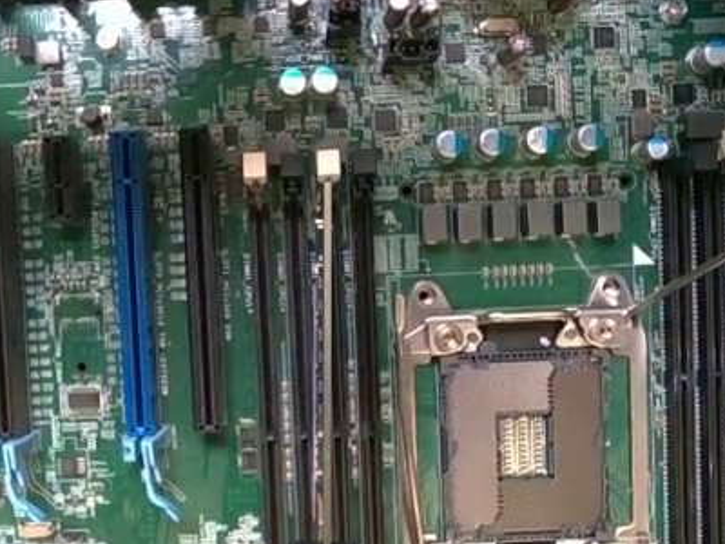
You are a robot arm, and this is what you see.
Is the x-value of the ram at x=321, y=381 larger than that of the square metal processor socket at x=526, y=436 in the image? no
A vertical partition drawn in the image halfway between the ram at x=321, y=381 and the square metal processor socket at x=526, y=436 splits the picture in two. Which part holds the square metal processor socket at x=526, y=436: right or left? right
